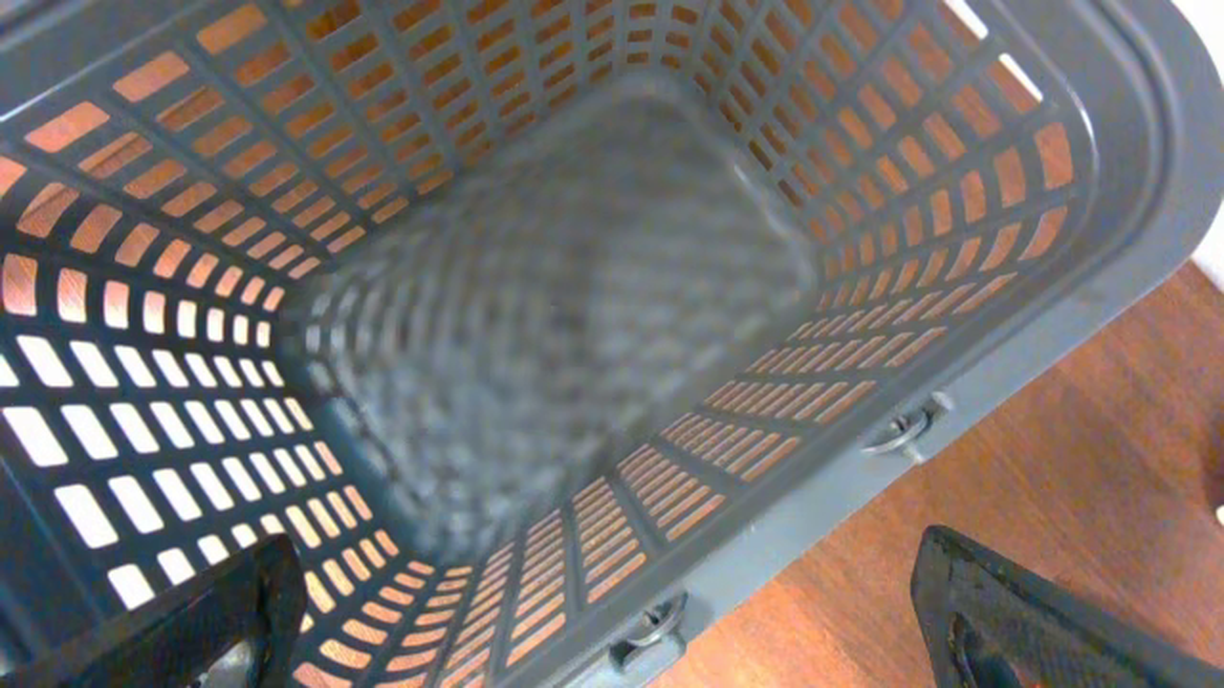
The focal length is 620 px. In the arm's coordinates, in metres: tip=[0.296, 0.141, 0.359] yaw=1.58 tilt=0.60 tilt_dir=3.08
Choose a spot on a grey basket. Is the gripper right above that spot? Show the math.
Grey basket: pixel (966, 144)
Where the gripper would land: (587, 462)
Gap right in the image ≈ 0.173 m
Gap up in the image ≈ 0.157 m
Image right, in the arm's axes = (cos(yaw), sin(yaw)) = (cos(1.58), sin(1.58)) = (-0.009, 1.000)
Image up, in the arm's axes = (-sin(yaw), cos(yaw)) = (-1.000, -0.009)
Move = gap right × image right + gap up × image up = 0.173 × (-0.009, 1.000) + 0.157 × (-1.000, -0.009) = (-0.159, 0.172) m
New position = tip + move = (0.296, 0.141) + (-0.159, 0.172) = (0.137, 0.313) m
Length of the move = √((-0.159)² + 0.172²) = 0.234 m
Lined up (within 0.02 m)? 0.234 ≥ 0.02, so no
